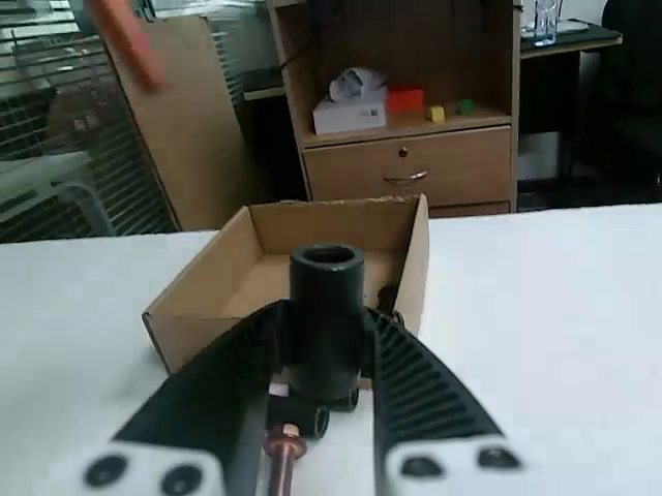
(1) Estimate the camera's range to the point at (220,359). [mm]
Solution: Around 109 millimeters.
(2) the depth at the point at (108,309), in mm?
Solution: Around 399 millimeters.
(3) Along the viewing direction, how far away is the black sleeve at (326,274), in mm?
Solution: Around 122 millimeters.
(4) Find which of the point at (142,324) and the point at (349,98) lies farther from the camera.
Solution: The point at (349,98).
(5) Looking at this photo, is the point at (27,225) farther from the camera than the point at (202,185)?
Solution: No.
